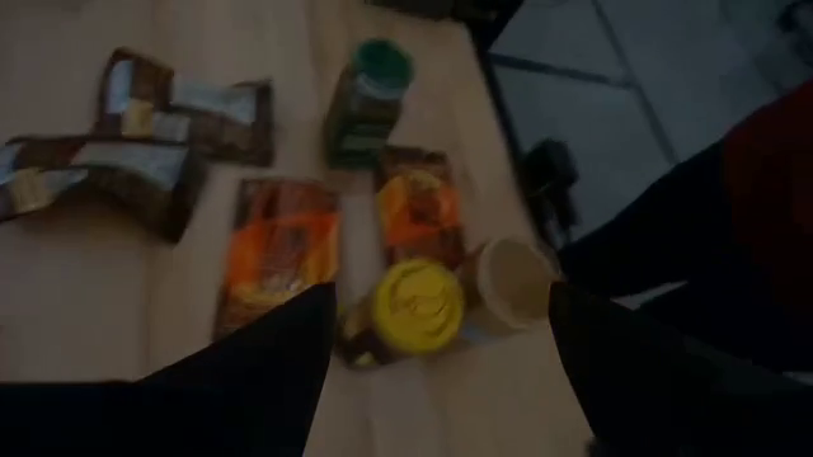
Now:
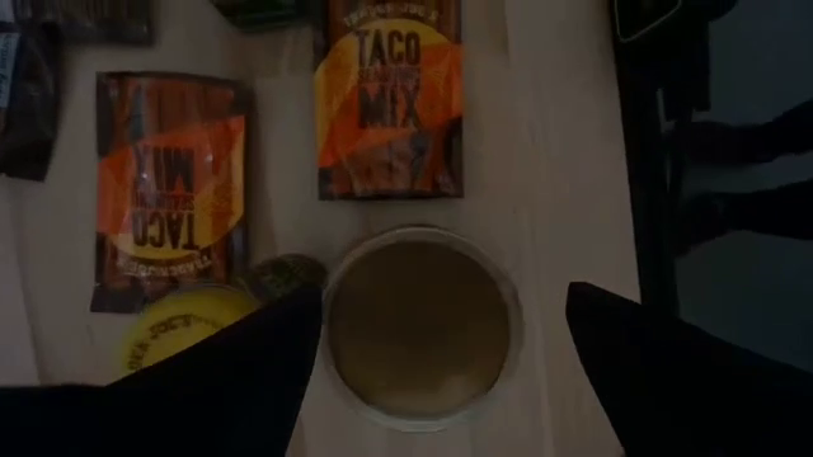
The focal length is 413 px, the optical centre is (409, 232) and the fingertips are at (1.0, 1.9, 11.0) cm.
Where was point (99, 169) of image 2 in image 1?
[233, 238]
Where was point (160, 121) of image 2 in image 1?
[286, 210]
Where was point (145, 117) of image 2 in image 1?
[276, 207]
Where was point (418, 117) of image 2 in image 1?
[441, 223]
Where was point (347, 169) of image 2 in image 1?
[407, 247]
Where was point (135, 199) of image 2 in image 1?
[261, 260]
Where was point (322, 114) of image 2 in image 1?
[385, 217]
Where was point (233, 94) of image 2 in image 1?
[331, 200]
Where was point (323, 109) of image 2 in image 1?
[386, 214]
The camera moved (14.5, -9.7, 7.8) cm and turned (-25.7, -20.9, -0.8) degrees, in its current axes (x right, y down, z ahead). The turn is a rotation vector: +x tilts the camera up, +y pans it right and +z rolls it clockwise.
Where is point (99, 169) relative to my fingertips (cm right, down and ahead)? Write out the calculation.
In image 1: (233, 238)
Lens distortion: small
With the camera's turn undone = (233, 238) rotated by (25.7, 20.9, 0.8) degrees = (388, 45)
Disparity in x = 388 - 99 = 289 px
Pixels from centre = 388 - 409 = -21 px
Depth = (focal length · move right - pixels from centre · move ahead) / disparity = (413 · 14.5 - (-21) · 7.8) / 289 = (5988.5 - (-163.8)) / 289 = 6152.3 / 289 = 21.3 cm
Right of the camera ≈ -16.2 cm
Down from the camera ≈ -3.3 cm
From the fingertips = (right, down, depth) - fingertips = (-16.2, -3.3, 21.3) - (1.0, 1.9, 11.0) = (-17.2, -5.2, 10.3) cm
Is that point where the fingertips would close? no
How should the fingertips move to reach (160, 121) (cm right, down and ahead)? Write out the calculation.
In image 1: (286, 210)
Lens distortion: small
With the camera's turn undone = (286, 210) rotated by (25.7, 20.9, 0.8) degrees = (439, 8)
Disparity in x = 439 - 160 = 279 px
Pixels from centre = 439 - 409 = 30 px
Depth = (focal length · move right - pixels from centre · move ahead) / disparity = (413 · 14.5 - 30 · 7.8) / 279 = (5988.5 - 234) / 279 = 5754.5 / 279 = 20.6 cm
Right of the camera ≈ -12.6 cm
Down from the camera ≈ -5.6 cm
From the fingertips = (right, down, depth) - fingertips = (-12.6, -5.6, 20.6) - (1.0, 1.9, 11.0) = (-13.6, -7.5, 9.6) cm
Is that point where the fingertips would close? no
